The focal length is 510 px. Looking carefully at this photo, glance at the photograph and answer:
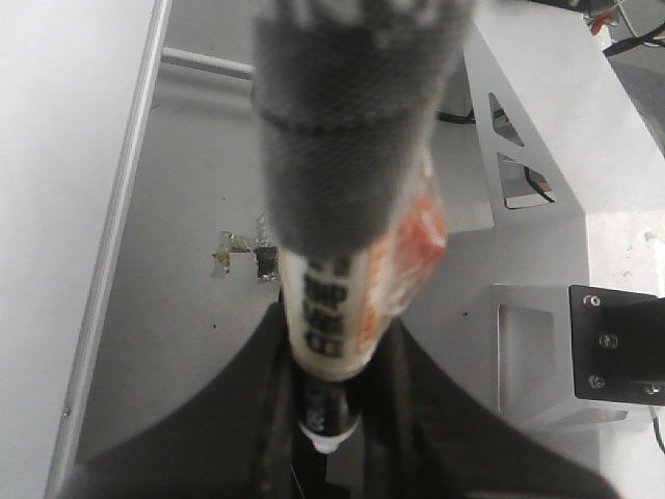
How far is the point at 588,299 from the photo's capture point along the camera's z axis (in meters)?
0.33

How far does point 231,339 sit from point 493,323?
63.9cm

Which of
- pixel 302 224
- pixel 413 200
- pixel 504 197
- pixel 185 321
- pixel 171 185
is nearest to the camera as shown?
pixel 302 224

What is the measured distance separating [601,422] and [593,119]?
0.25 metres

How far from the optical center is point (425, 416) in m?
0.07

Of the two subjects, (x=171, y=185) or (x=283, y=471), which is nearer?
(x=283, y=471)

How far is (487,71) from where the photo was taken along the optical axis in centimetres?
41.5

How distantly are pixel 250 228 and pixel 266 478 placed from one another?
1.07 m

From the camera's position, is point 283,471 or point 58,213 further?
point 58,213

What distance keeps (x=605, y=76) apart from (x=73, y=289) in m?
0.45

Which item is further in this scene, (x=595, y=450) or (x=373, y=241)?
(x=595, y=450)

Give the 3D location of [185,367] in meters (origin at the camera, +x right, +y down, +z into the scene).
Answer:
(-0.289, 0.276, 1.002)

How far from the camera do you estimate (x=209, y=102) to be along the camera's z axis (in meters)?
1.19

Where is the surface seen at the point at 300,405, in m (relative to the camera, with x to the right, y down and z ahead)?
(-0.007, 0.038, 0.110)

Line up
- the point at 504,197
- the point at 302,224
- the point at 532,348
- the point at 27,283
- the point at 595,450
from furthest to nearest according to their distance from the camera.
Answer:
the point at 504,197
the point at 532,348
the point at 595,450
the point at 27,283
the point at 302,224

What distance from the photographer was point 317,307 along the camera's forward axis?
7.8 centimetres

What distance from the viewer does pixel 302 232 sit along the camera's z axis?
66mm

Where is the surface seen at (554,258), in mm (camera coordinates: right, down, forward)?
(210, 30, 486)

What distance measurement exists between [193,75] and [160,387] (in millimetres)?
696

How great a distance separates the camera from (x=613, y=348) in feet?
1.03

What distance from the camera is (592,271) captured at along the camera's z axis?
45.7 cm

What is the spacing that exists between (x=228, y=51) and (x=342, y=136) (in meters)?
1.30

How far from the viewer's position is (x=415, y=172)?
0.200 ft
